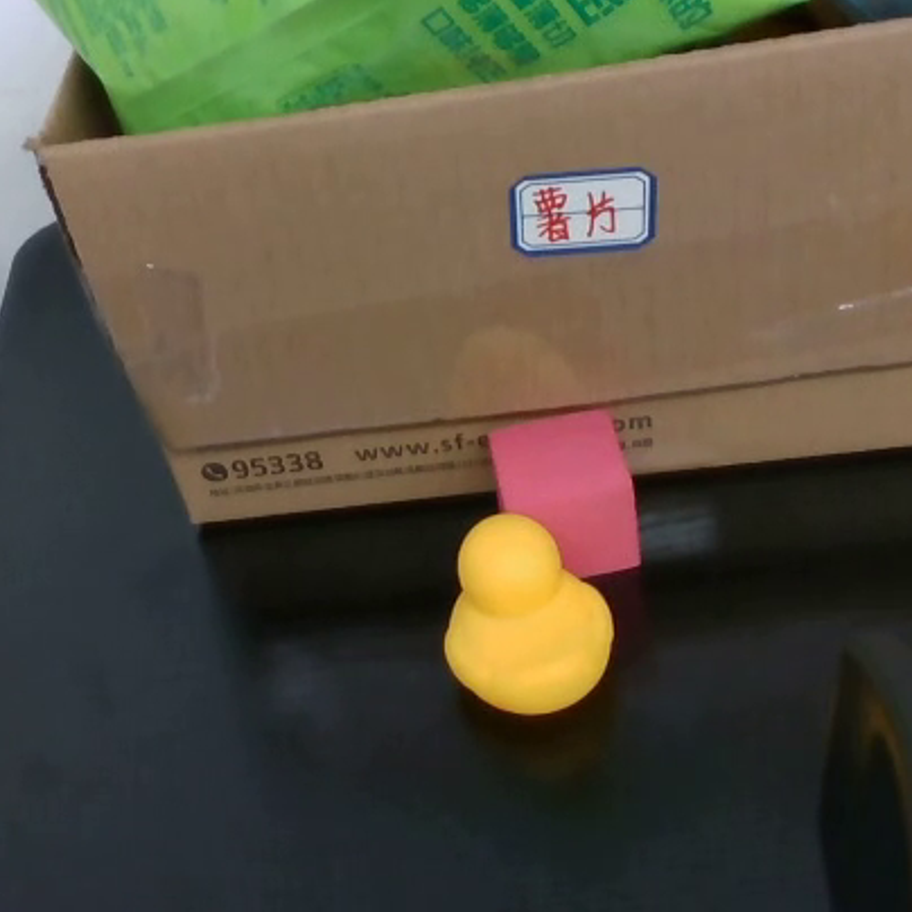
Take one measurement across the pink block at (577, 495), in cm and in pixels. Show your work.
Physical size ≈ 3.7 cm
Edges: (503, 509), (632, 486)
Size in pixels = sqrt((632 - 503)^2 + (509 - 486)^2) = 131 px
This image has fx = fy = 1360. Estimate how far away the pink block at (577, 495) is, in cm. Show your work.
Distance = focal length * physical size / size in pixels = 1360 * 3.7 / 131 = 38.4 cm
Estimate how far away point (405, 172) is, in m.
0.357
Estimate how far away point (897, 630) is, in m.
0.373
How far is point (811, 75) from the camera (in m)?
0.338
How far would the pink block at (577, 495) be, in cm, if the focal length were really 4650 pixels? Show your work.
Distance = focal length * physical size / size in pixels = 4650 * 3.7 / 131 = 131.3 cm
